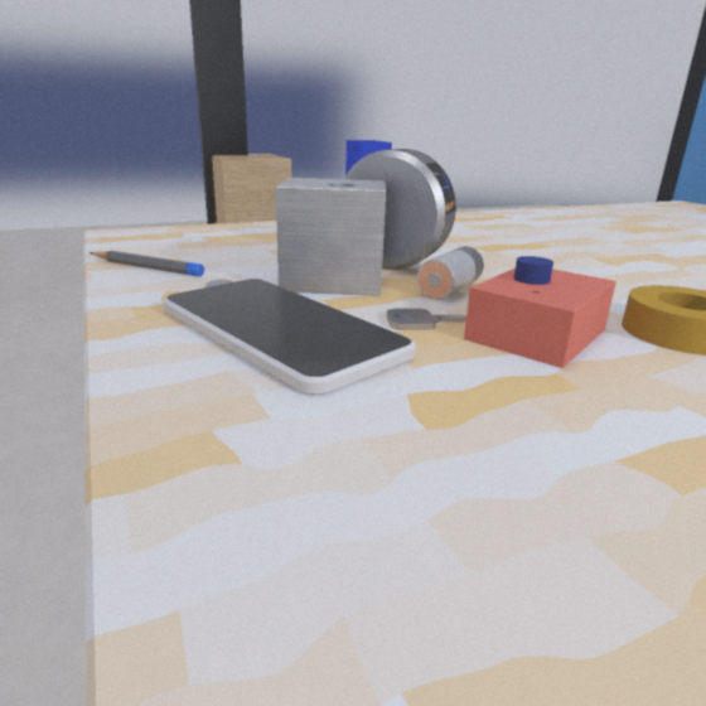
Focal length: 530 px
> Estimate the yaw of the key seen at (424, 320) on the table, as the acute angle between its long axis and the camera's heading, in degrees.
83
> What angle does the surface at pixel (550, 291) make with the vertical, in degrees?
90
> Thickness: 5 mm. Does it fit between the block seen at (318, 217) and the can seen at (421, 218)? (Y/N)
Y
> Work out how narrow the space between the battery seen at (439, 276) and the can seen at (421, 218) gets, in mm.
13
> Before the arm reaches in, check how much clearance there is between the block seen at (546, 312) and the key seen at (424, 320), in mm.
11
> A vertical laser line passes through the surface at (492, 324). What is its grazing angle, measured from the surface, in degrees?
0
